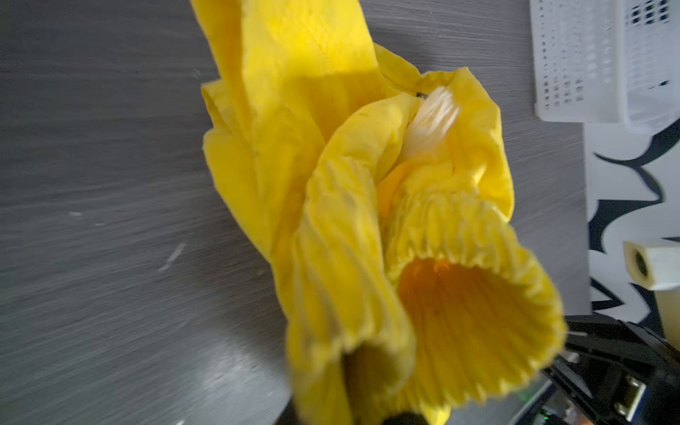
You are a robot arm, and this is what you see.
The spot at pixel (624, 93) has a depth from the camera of 28.3 centimeters.
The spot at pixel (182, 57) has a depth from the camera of 16.6 centimeters.
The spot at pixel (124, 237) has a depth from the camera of 15.6 centimeters.
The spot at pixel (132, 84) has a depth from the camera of 15.5 centimeters.
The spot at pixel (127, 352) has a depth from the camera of 15.9 centimeters.
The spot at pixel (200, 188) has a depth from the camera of 17.4 centimeters.
